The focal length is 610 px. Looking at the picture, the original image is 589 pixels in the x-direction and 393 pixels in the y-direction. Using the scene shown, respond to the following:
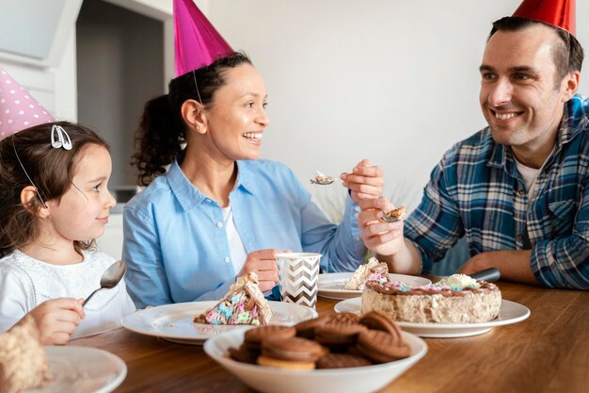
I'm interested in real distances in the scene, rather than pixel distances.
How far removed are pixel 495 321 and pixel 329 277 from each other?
23.0 inches

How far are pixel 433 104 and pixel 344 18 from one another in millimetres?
812

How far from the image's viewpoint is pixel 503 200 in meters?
1.87

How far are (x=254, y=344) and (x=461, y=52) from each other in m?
3.04

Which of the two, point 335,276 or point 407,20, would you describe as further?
point 407,20

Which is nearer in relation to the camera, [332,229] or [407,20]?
[332,229]

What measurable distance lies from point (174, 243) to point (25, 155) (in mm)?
447

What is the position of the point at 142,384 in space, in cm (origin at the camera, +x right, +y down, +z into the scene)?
(-18, 22, 72)

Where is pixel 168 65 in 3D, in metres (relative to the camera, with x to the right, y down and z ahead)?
(-0.85, -0.89, 4.13)

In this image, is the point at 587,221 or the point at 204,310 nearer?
the point at 204,310

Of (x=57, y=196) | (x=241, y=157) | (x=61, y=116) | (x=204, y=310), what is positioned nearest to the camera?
(x=204, y=310)

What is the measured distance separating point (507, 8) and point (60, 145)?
105 inches

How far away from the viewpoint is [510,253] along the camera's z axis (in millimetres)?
1598

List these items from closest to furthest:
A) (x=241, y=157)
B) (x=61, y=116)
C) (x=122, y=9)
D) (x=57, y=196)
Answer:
(x=57, y=196) → (x=241, y=157) → (x=61, y=116) → (x=122, y=9)

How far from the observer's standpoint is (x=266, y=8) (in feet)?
13.3

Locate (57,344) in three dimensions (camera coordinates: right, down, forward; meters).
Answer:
(-0.37, 0.23, 0.94)

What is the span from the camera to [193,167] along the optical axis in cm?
183

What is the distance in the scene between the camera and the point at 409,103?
11.6 feet

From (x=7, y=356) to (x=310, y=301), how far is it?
59cm

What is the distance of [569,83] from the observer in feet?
6.35

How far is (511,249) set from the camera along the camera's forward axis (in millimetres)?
1883

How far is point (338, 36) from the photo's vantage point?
3807 mm

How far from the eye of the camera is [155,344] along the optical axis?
0.91 metres
